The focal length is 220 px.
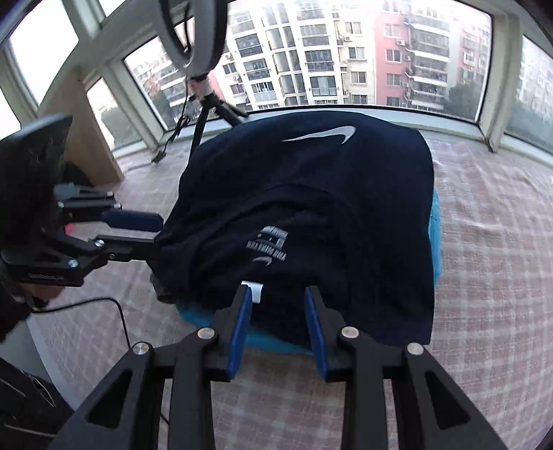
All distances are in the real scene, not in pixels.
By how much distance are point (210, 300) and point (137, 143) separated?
739mm

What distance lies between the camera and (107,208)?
151mm

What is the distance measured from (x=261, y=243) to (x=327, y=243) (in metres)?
0.048

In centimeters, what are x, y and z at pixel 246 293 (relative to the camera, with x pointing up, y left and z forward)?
(-3.4, 1.5, 10.5)

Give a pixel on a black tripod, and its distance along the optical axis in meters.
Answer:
(201, 126), 0.331 meters

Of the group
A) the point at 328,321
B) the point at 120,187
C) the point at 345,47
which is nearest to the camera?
the point at 328,321

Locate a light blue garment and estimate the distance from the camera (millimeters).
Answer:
[197,313], 187 millimeters

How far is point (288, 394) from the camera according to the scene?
0.176m

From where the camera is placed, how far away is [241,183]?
20.6 centimetres

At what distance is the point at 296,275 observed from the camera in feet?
0.479

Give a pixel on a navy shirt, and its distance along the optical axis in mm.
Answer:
(330, 195), 165 mm

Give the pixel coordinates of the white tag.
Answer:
(255,291)

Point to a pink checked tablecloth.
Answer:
(493,245)

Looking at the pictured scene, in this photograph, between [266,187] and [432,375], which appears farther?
[266,187]

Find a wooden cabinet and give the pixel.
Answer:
(92,147)

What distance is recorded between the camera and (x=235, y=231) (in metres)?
0.178

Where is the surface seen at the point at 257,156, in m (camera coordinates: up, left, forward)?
(0.066, 0.019, 0.208)

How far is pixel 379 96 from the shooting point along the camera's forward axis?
1.247 feet

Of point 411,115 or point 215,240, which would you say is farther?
point 411,115

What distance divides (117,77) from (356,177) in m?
0.621

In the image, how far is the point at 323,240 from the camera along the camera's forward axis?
156 mm

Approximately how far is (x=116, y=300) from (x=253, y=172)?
329 millimetres

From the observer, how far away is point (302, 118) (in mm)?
211
